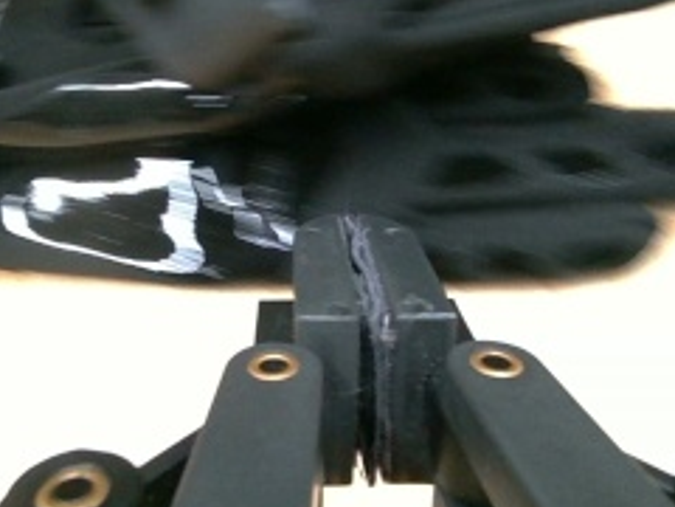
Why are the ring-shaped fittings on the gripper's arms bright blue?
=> They aren't blue; they're brass-coloured.
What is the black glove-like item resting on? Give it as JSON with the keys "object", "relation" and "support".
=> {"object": "black glove-like item", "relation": "on", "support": "pale surface"}
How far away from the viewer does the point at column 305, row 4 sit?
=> 10 centimeters
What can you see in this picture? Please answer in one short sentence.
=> A dark gripper with its jaws together and a blurry black item that looks like gloves, on a pale surface.
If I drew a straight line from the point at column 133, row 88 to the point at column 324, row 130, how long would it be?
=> 5 centimeters
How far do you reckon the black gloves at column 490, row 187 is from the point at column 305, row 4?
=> 6 centimeters
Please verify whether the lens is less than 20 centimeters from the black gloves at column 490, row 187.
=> yes
